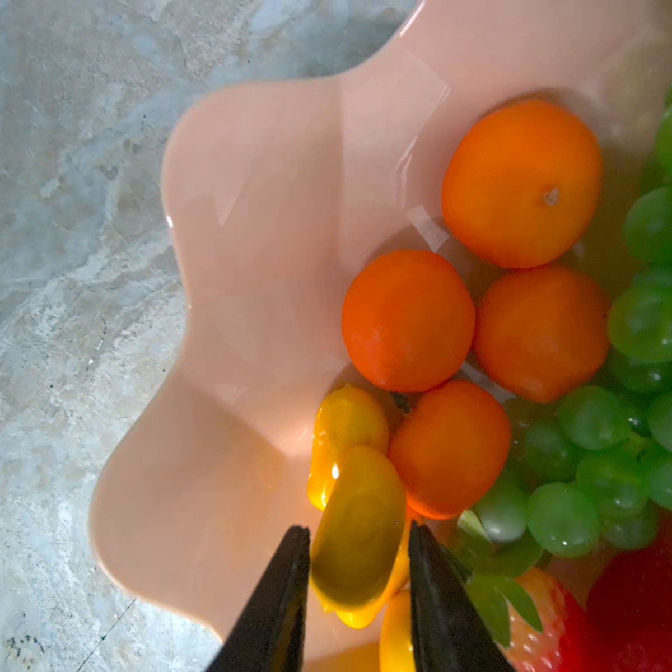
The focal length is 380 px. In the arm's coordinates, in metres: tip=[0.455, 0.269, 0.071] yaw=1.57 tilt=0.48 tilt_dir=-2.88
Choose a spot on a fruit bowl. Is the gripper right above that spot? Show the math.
Fruit bowl: pixel (304, 169)
Spot straight below the gripper: (351, 547)
Error right in the image ≈ -0.014 m
Error up in the image ≈ 0.093 m
Image right, in the arm's axes = (cos(yaw), sin(yaw)) = (cos(1.57), sin(1.57)) = (0.001, 1.000)
Image up, in the arm's axes = (-sin(yaw), cos(yaw)) = (-1.000, 0.001)
Move = error right * image right + error up * image up = -0.014 * (0.001, 1.000) + 0.093 * (-1.000, 0.001) = (-0.093, -0.014) m
Goal = tip + move = (0.455, 0.269) + (-0.093, -0.014) = (0.362, 0.255) m
Distance to move = sqrt((-0.093)^2 + (-0.014)^2) = 0.094 m
Lined up (within 0.02 m)? 0.094 >= 0.02, so no
